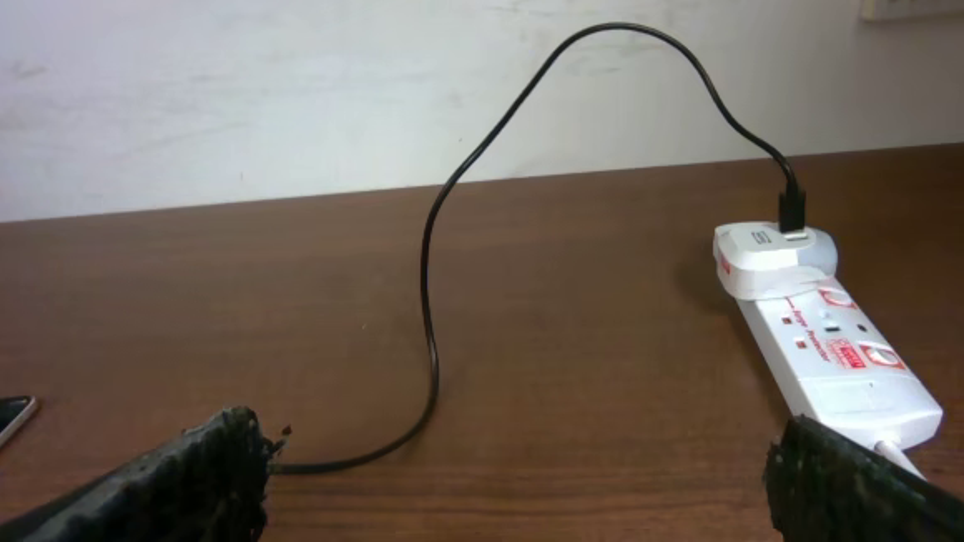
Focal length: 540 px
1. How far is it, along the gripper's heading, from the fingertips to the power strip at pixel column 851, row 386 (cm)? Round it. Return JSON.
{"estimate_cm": 15}
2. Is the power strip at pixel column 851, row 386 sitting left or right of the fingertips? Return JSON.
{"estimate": "right"}
